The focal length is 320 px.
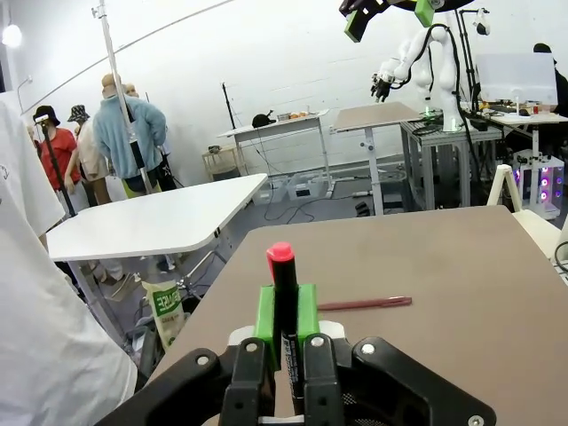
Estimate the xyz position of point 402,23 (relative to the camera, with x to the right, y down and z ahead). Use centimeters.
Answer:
(141.5, -238.4, 318.2)

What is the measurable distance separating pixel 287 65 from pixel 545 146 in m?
3.029

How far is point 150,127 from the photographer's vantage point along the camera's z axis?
225.9cm

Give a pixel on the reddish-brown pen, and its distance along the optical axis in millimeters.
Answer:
(366,303), 441 millimeters

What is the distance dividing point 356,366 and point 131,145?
1792 millimetres

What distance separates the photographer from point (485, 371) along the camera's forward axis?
283 millimetres

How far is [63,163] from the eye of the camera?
89.83 inches

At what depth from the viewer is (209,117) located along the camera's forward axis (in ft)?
13.755

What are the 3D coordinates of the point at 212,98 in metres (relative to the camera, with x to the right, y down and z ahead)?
(-0.976, -1.660, 4.068)

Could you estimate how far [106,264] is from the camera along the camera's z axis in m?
2.858

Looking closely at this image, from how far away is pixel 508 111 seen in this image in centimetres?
187.0

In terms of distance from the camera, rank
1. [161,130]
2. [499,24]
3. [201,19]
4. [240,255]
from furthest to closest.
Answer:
[201,19] → [499,24] → [161,130] → [240,255]

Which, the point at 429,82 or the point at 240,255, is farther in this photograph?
the point at 429,82

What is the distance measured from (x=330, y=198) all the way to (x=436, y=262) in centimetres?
296.5

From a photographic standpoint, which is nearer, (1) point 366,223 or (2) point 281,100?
(1) point 366,223

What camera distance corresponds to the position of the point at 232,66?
381.8 cm

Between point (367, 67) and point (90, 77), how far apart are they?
14.165 feet

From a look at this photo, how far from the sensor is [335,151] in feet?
13.131
